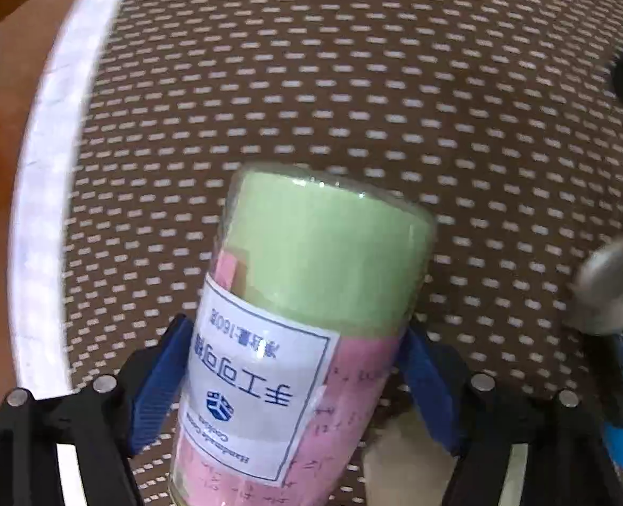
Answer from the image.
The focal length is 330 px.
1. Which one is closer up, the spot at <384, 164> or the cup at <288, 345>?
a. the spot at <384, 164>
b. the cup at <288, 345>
b
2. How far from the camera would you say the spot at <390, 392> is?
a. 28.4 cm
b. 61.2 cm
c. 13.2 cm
c
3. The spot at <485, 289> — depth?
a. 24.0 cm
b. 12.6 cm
b
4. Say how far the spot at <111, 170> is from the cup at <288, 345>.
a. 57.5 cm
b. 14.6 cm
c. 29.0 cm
b
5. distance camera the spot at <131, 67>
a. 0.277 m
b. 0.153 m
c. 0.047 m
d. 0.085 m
b
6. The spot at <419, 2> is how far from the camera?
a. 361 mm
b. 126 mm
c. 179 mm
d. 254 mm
b
